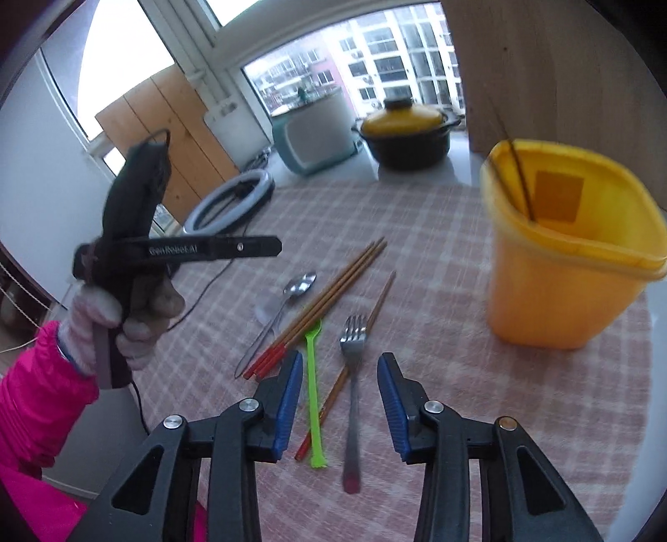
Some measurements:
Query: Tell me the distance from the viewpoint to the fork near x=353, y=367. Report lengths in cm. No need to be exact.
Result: about 24 centimeters
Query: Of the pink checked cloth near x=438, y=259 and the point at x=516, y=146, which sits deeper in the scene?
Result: the pink checked cloth near x=438, y=259
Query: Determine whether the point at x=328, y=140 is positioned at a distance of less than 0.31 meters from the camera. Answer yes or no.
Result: no
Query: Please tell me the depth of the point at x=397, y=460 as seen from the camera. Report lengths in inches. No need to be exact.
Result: about 7 inches
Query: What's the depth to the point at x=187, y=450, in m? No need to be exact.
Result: about 0.06 meters
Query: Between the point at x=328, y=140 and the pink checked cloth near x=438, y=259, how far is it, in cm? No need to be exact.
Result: about 35 centimeters
